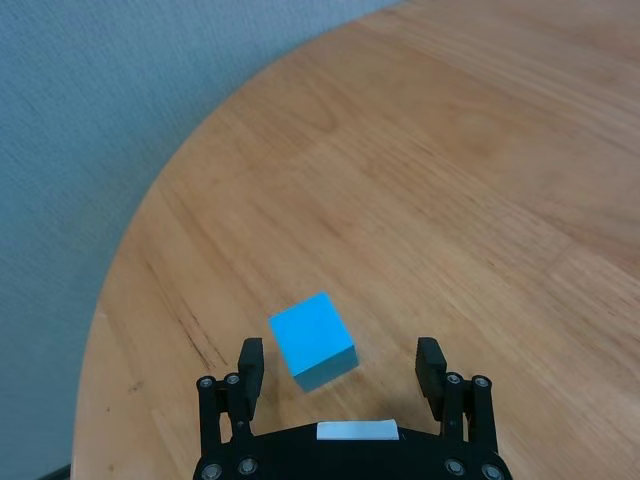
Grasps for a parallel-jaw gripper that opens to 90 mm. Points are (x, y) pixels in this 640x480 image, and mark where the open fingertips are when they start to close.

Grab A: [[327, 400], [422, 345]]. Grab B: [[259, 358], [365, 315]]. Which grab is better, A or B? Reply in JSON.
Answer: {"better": "B", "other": "finger_hits_object"}

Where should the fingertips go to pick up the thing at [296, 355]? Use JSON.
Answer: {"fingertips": [[269, 373], [365, 323]]}

